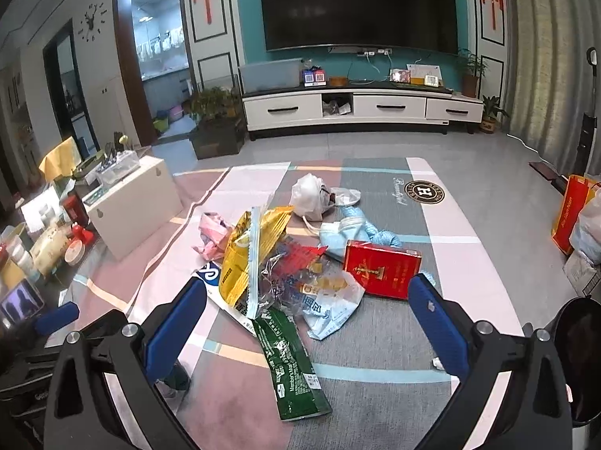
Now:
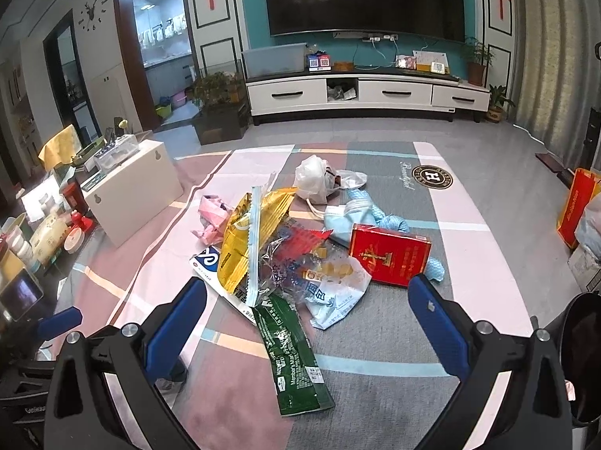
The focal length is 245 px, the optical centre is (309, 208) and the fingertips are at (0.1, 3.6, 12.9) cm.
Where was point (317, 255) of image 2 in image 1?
[313, 270]
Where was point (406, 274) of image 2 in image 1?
[398, 286]
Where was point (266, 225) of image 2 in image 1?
[264, 242]
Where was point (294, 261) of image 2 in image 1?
[292, 276]
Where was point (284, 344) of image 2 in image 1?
[282, 353]
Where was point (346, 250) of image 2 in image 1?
[340, 265]
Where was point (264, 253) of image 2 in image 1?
[263, 268]
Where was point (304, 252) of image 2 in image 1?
[301, 267]
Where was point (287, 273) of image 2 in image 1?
[285, 287]
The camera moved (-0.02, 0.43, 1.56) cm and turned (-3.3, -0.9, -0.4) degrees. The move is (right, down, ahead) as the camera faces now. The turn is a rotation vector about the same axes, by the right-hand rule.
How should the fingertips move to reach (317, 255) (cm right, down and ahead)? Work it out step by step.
Match in image 1: (313, 270)
Lens distortion: small
Corrected for the turn = (313, 270) rotated by (3.3, 0.9, 0.4) degrees = (316, 255)
Shift in x = 316 - 317 = -1 px, too small to triangulate
Estimated depth ≈ 22.5 cm
Right of the camera = (x - centre x) × depth / focal length = (317 - 309) × 22.5 / 245 = 0.7 cm
Down from the camera = (y - centre y) × depth / focal length = (255 - 208) × 22.5 / 245 = 4.3 cm
Offset = (right, down, depth) - fingertips = (0.7, 4.3, 22.5) - (0.1, 3.6, 12.9) = (0.6, 0.7, 9.6) cm
Would closing now pinch that exact spot? no
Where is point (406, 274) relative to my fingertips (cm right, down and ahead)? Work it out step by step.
Match in image 1: (398, 286)
Lens distortion: small
Corrected for the turn = (398, 286) rotated by (3.3, 0.9, 0.4) degrees = (400, 272)
Shift in x = 400 - 406 = -6 px, too small to triangulate
Estimated depth ≈ 24.6 cm
Right of the camera ≈ 10.5 cm
Down from the camera ≈ 7.2 cm
Offset = (right, down, depth) - fingertips = (10.5, 7.2, 24.6) - (0.1, 3.6, 12.9) = (10.4, 3.6, 11.7) cm
Would closing now pinch that exact spot? no
